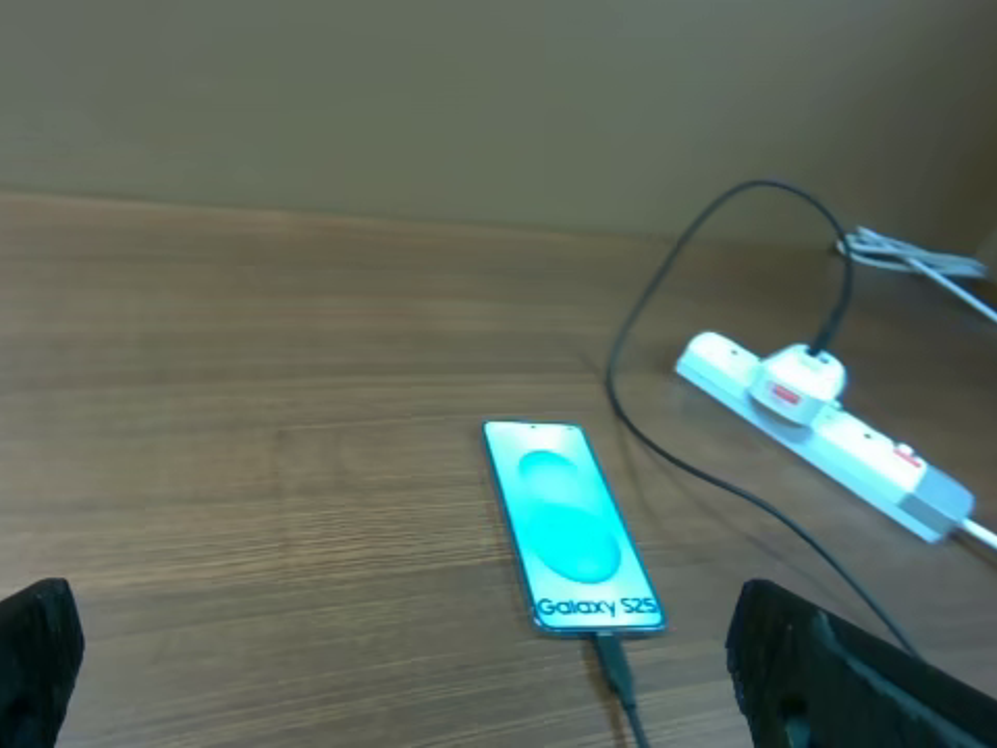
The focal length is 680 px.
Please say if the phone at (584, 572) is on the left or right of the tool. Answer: right
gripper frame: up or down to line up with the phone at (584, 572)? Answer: down
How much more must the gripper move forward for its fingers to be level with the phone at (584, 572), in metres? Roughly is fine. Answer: 0.20 m
